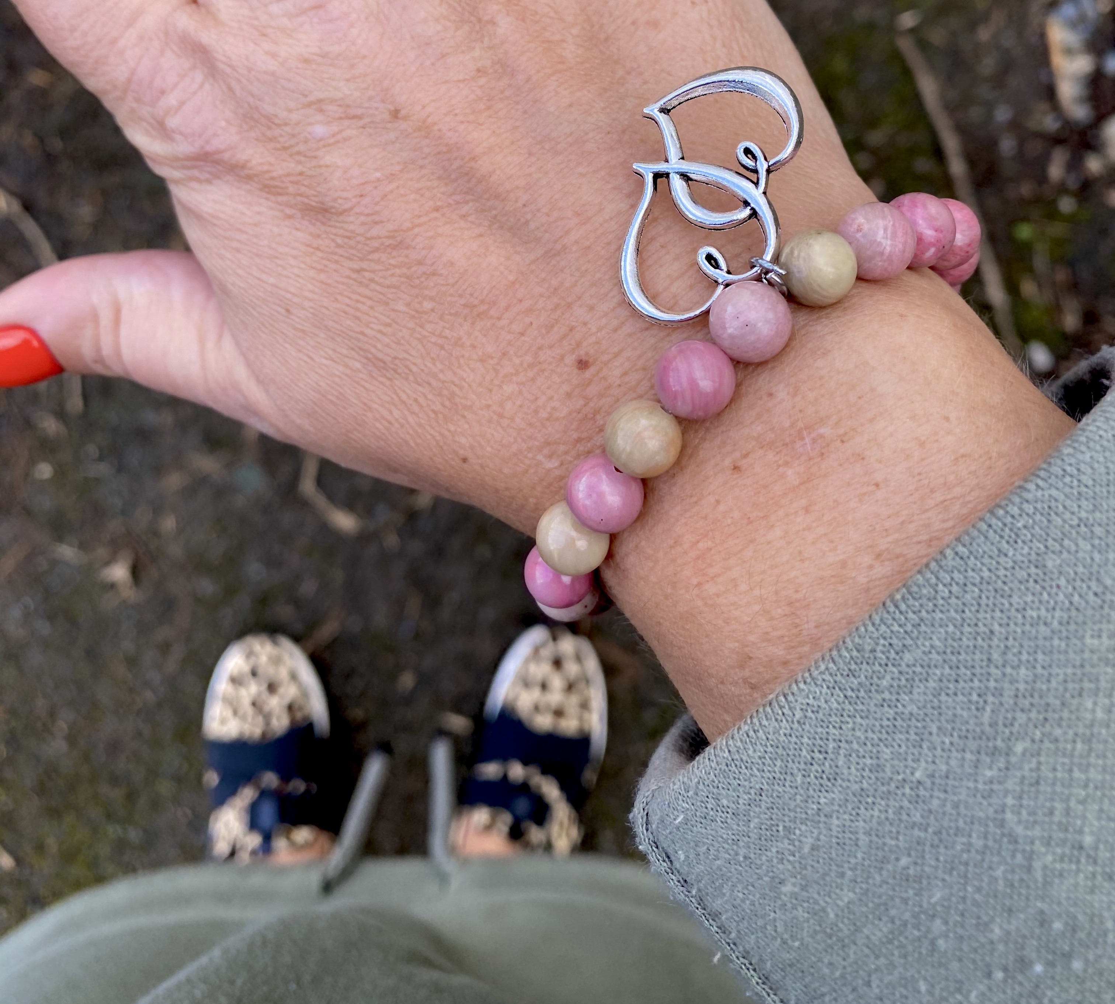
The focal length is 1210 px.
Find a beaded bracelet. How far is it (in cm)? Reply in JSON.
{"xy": [729, 321], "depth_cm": 14.7}
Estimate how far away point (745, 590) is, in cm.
15.0
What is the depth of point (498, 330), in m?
0.17
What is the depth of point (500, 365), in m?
0.17
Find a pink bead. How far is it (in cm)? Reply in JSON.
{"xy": [750, 321], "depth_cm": 14.7}
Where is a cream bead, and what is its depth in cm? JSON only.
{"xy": [569, 542], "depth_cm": 15.8}
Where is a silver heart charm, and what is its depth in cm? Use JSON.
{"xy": [718, 181], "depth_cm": 15.1}
